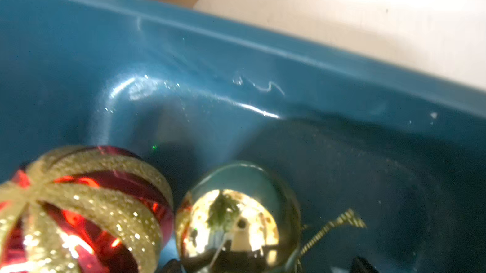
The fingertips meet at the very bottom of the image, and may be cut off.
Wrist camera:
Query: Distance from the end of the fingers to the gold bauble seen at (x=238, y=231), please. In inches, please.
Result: 1.1 inches
